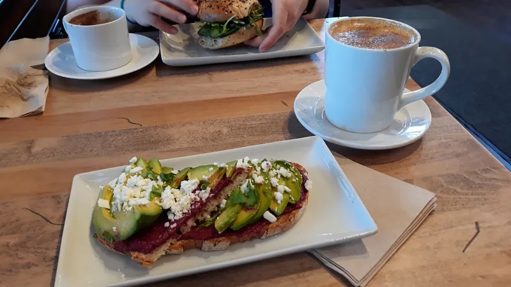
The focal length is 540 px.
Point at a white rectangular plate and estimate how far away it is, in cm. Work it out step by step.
Position in the image: (202, 55)
Edges: (160, 50), (323, 43)
Apparent span = sqrt((323 - 160)^2 + (50 - 43)^2) = 163 px
Real span: about 21.6 cm
Distance = focal length * real span / apparent span = 540 * 21.6 / 163 = 71.6 cm
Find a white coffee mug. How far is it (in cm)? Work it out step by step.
Position in the image: (373, 80)
Edges: (324, 103), (442, 51)
Apparent span = sqrt((442 - 324)^2 + (103 - 51)^2) = 129 px
Real span: about 12.0 cm
Distance = focal length * real span / apparent span = 540 * 12.0 / 129 = 50.2 cm
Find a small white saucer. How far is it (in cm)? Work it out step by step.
Position in the image: (373, 141)
Edges: (294, 113), (425, 132)
Apparent span = sqrt((425 - 294)^2 + (132 - 113)^2) = 132 px
Real span: about 13.1 cm
Distance = focal length * real span / apparent span = 540 * 13.1 / 132 = 53.6 cm
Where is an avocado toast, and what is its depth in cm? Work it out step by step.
Position in the image: (198, 205)
Edges: (92, 220), (309, 188)
Apparent span = sqrt((309 - 92)^2 + (220 - 188)^2) = 219 px
Real span: about 16.9 cm
Distance = focal length * real span / apparent span = 540 * 16.9 / 219 = 41.7 cm
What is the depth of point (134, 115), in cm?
58.2
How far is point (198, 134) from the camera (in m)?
0.549
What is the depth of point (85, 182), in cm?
46.3
